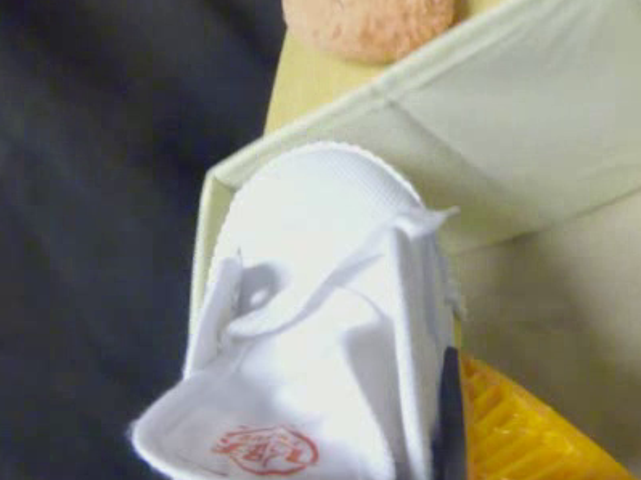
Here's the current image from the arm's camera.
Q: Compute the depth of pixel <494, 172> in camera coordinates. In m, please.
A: 0.219 m.
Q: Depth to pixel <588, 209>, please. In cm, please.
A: 25.0 cm.
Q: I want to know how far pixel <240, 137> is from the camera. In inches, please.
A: 28.4 in.
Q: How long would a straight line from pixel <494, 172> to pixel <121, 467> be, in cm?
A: 55.1 cm.
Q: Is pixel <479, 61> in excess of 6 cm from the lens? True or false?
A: True.
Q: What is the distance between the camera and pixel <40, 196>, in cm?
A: 51.0 cm.
